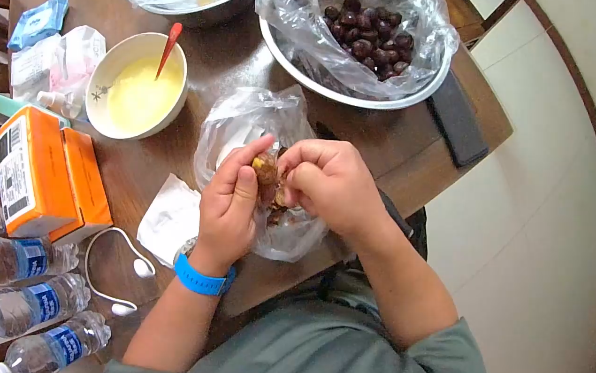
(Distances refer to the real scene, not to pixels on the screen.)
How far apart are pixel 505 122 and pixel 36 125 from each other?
29.14 inches

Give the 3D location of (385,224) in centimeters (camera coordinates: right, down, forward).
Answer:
(8.7, 3.6, 27.2)

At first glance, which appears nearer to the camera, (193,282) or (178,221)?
(193,282)

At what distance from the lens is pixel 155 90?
345 mm

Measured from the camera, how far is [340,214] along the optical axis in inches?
10.16

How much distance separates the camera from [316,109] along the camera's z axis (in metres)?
0.402

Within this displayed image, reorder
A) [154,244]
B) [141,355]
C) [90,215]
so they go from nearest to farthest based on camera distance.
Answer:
[141,355] → [90,215] → [154,244]

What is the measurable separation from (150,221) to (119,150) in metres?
0.134

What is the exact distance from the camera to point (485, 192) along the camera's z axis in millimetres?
1291

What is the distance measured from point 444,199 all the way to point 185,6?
140.0 cm

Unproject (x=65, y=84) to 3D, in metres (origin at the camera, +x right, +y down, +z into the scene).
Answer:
(-0.363, -0.171, 0.328)

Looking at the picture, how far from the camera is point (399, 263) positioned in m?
0.282

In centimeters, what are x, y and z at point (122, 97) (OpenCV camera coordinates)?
(-24.5, -13.1, 34.0)

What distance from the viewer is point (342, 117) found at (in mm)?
403

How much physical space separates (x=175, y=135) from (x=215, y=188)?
17.8 cm

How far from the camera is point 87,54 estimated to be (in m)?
0.339

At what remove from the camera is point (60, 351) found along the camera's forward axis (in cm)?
22.8

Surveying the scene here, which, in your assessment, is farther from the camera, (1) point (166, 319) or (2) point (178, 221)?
(2) point (178, 221)

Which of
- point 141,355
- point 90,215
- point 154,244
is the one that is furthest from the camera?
point 154,244

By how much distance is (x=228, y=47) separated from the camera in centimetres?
41.5

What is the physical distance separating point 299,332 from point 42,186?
0.363 meters

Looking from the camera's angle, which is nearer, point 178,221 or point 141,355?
point 141,355

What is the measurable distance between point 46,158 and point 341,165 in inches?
13.86
